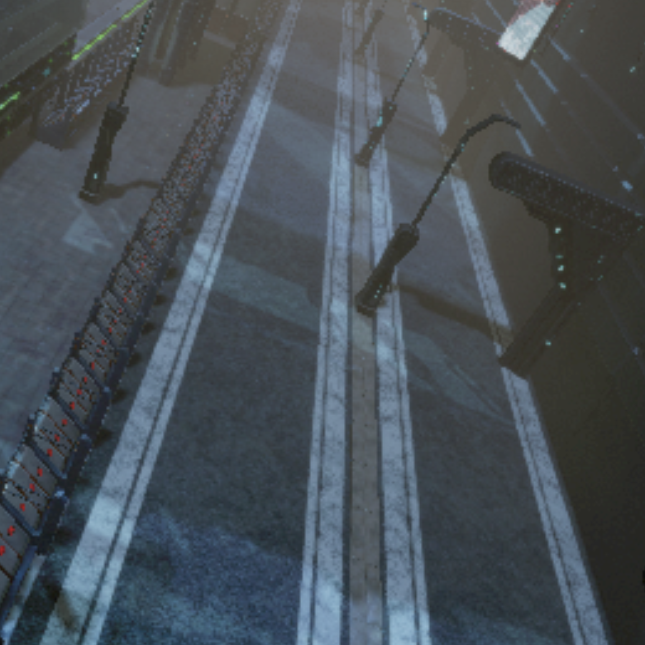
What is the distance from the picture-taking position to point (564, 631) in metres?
14.7

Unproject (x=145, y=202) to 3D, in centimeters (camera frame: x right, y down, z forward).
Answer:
(-479, -320, 2066)

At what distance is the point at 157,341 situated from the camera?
16.0 m

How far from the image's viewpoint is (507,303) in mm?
25408

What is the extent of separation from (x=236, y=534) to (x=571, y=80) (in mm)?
20484

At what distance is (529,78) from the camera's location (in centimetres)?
3142

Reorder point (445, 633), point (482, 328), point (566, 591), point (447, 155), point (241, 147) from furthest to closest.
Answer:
point (447, 155)
point (241, 147)
point (482, 328)
point (566, 591)
point (445, 633)

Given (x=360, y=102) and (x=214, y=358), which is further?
(x=360, y=102)

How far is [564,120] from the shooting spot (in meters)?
26.6

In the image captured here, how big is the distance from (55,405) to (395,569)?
6.42 metres

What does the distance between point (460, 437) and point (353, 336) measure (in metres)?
3.49

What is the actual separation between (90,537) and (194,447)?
300 centimetres

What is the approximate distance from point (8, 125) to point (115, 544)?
1286cm

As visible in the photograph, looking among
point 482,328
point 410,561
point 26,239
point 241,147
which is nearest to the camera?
point 410,561

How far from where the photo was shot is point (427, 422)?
18.1 meters

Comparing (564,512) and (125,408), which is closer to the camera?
(125,408)

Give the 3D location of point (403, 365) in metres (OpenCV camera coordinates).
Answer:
(1.77, 1.05, 19.63)

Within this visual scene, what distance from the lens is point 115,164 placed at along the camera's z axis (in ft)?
71.1

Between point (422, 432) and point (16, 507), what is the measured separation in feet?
31.4

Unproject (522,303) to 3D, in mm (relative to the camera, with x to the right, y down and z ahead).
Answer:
(5530, -515, 24411)

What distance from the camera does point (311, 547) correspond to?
528 inches

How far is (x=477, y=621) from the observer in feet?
45.4

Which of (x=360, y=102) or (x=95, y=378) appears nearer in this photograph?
(x=95, y=378)
